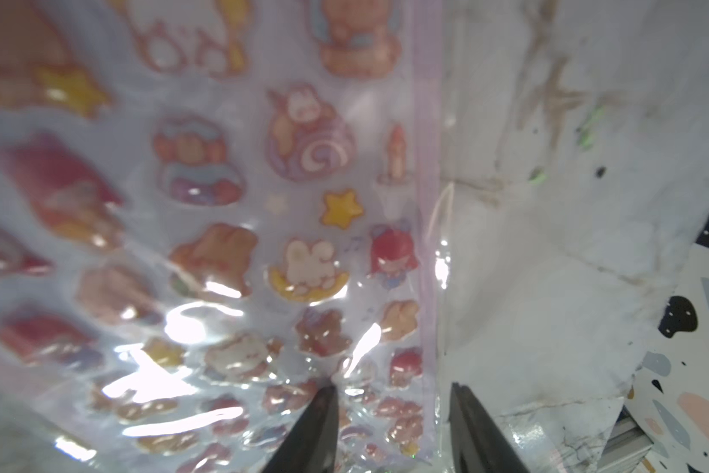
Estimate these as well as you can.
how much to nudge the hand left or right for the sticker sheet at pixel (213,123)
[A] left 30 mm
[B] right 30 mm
[A] left 30 mm

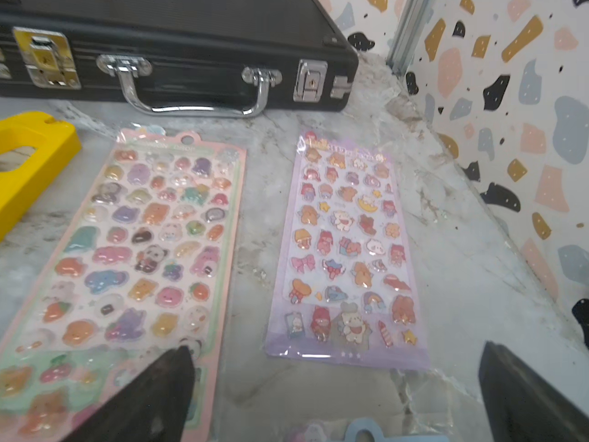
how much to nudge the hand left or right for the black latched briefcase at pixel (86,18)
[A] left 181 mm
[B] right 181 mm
[A] left 181 mm

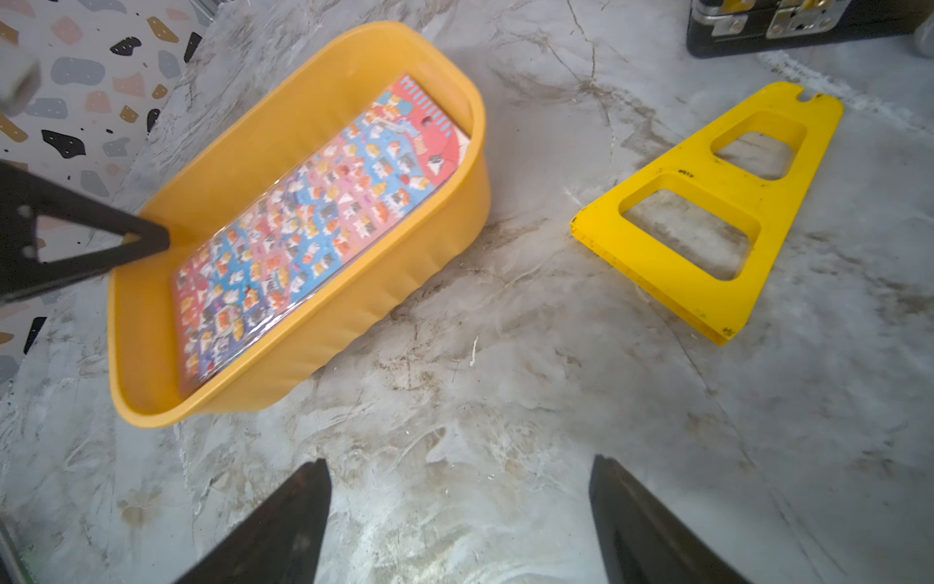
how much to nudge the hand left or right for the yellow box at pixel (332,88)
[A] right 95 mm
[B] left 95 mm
[B] left 95 mm

